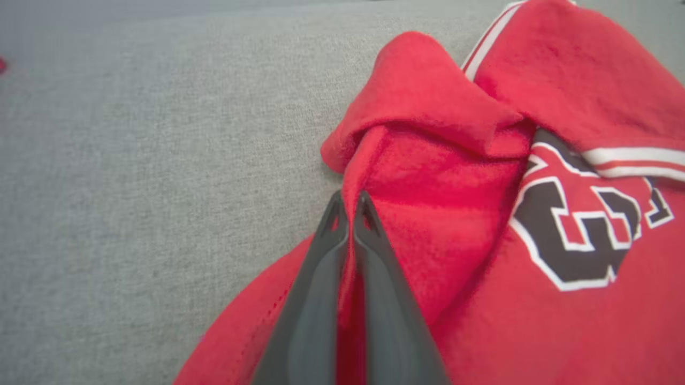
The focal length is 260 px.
The camera's distance to pixel <412, 80> comes out to 4.5 inches.
The camera's distance to pixel <208, 231> comes out to 4.5 inches.
The camera's distance to the garment at <455, 107> comes out to 4.4 inches.
The camera's distance to pixel <120, 182> comes out to 4.9 inches.
The camera's distance to pixel <431, 176> comes out to 4.5 inches.
